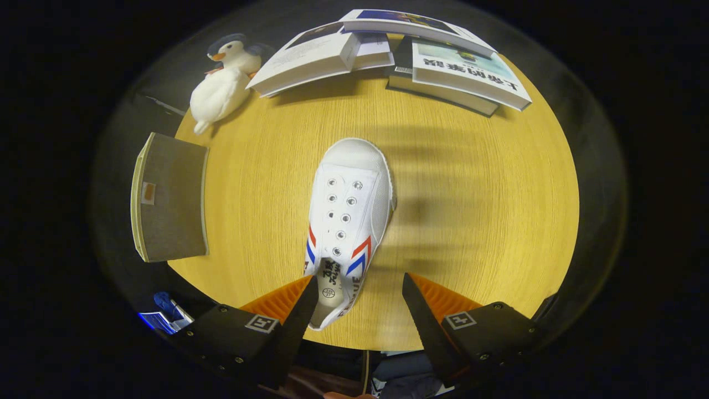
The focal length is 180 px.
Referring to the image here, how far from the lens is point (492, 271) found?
192 mm

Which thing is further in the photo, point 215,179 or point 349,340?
point 215,179

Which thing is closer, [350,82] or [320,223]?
[320,223]

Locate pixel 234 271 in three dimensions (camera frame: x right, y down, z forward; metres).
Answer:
(-0.240, 0.141, 0.263)

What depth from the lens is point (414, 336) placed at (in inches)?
8.12

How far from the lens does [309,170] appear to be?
0.238 meters

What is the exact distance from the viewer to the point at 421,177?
21.3 cm

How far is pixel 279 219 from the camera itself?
0.244 meters

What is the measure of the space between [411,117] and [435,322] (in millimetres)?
258

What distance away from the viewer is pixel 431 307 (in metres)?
0.087

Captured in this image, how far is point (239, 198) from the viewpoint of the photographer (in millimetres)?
261

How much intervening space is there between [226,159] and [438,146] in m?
0.368

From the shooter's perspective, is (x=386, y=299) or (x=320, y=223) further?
(x=386, y=299)

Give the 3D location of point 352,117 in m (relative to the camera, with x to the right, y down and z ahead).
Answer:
(-0.012, -0.146, 0.230)

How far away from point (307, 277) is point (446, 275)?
0.174 metres

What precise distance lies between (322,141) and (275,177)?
0.299 feet

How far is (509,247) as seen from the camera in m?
0.188

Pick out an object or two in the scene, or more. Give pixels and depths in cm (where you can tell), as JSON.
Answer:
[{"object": "white canvas shoe", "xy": [348, 221], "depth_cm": 16.5}, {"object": "white plush duck", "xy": [224, 83]}, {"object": "wooden table", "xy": [470, 221], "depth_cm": 20.1}]
